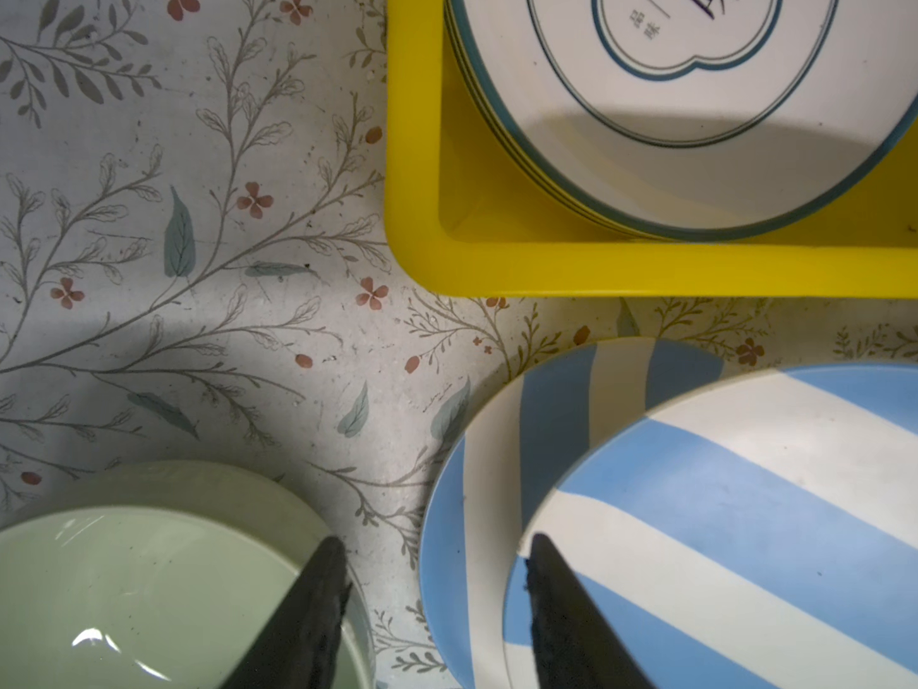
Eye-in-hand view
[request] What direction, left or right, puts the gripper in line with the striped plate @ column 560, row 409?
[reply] right
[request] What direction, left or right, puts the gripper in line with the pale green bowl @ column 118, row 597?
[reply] left
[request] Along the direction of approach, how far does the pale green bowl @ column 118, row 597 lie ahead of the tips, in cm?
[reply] 6.2 centimeters
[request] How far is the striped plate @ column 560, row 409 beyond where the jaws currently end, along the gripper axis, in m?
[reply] 0.100 meters
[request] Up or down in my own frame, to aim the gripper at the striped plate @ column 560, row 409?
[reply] down
